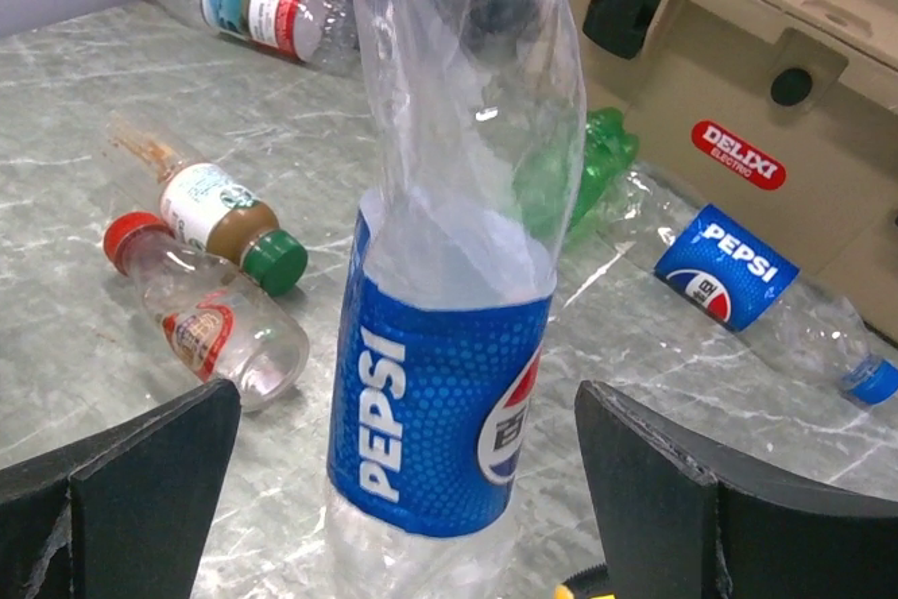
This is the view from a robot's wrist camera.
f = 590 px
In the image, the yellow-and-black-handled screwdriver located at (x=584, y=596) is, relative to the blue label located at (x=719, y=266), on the left.
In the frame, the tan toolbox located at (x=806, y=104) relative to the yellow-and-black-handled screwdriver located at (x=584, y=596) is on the right.
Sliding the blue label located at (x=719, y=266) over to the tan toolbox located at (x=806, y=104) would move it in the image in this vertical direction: up.
